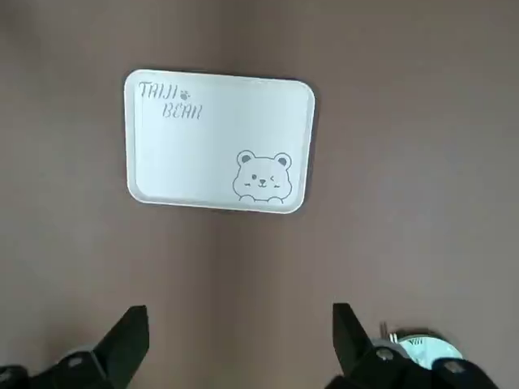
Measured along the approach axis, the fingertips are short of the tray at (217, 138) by 39.1 cm.
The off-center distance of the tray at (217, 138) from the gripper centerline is 6.7 cm left.
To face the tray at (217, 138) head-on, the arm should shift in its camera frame up.
